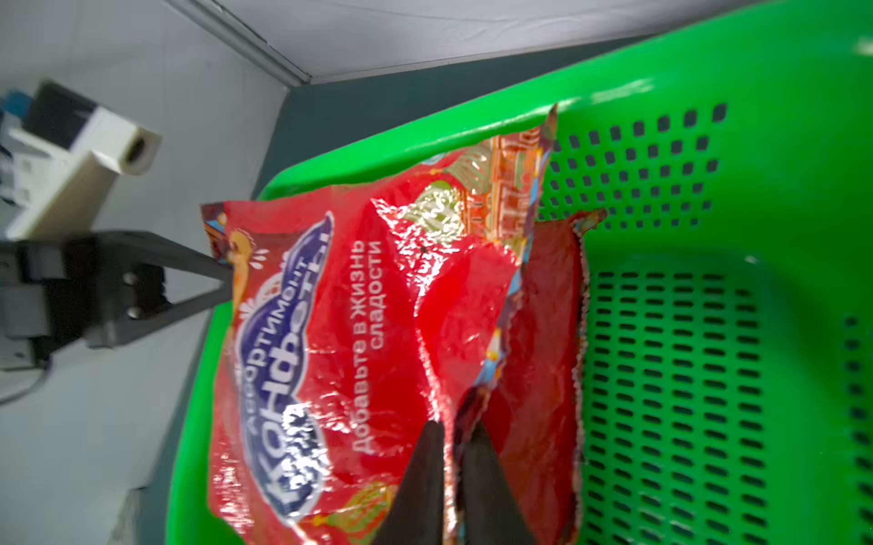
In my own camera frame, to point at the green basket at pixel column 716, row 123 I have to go up.
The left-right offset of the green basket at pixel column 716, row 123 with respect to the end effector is 94 mm right.
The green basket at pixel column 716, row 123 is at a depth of 109 mm.
